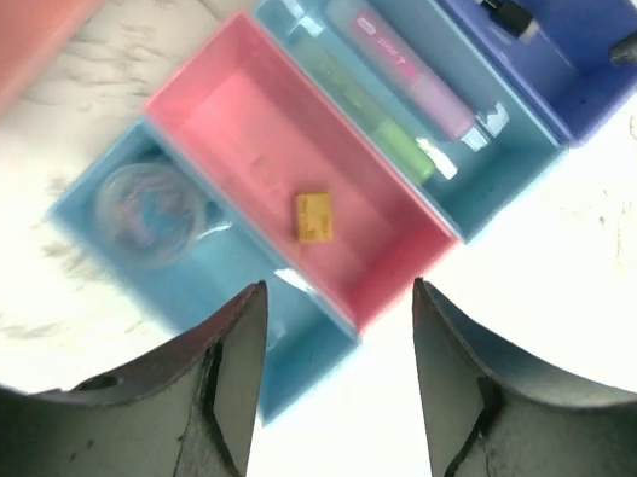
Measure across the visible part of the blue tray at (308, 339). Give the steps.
Actual size ≈ 16.5 cm
Edges: (95, 163), (311, 385)
Size in pixels = √((311 − 95)² + (385 − 163)²) = 310 px
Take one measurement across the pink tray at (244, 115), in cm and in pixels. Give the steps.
Actual size ≈ 16.4 cm
Edges: (192, 60), (407, 287)
Size in pixels = √((407 − 192)² + (287 − 60)²) = 313 px
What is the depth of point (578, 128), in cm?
25.7
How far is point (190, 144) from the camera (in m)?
0.269
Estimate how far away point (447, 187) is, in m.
0.319
